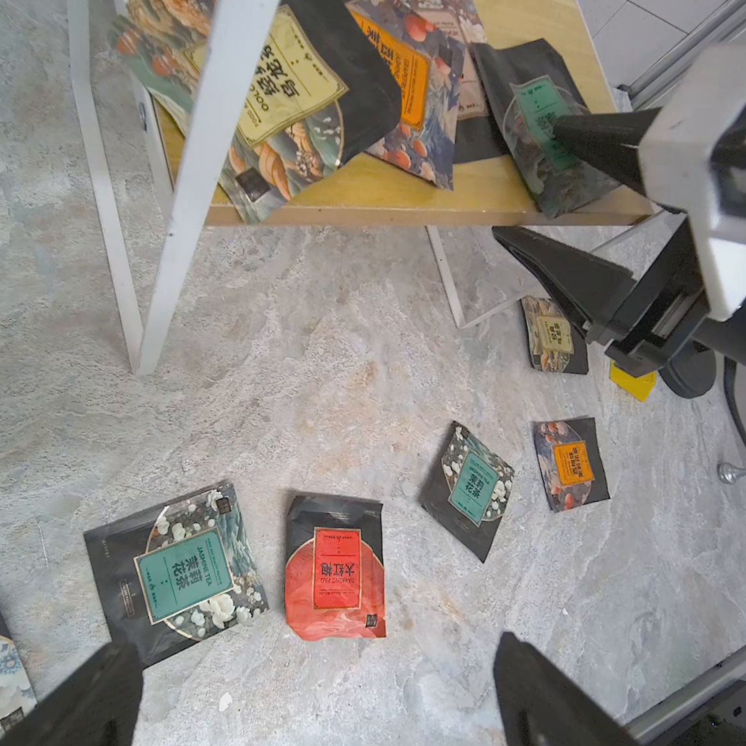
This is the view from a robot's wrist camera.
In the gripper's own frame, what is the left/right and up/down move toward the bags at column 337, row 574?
right: 11 millimetres and down: 139 millimetres
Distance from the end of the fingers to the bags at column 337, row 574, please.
~209 millimetres
